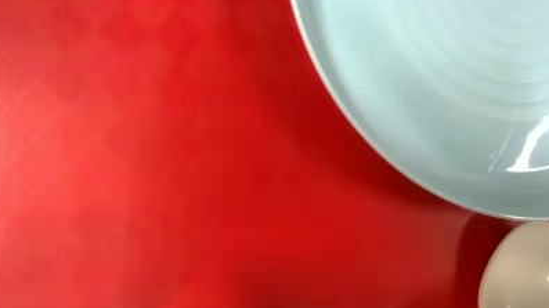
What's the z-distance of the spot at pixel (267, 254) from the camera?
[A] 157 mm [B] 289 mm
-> [A] 157 mm
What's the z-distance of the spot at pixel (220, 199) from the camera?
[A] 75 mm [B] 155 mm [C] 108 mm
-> [B] 155 mm
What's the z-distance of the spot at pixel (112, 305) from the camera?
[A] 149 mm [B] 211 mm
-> [A] 149 mm
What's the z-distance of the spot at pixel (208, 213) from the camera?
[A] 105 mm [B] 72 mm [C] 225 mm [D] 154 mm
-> [D] 154 mm
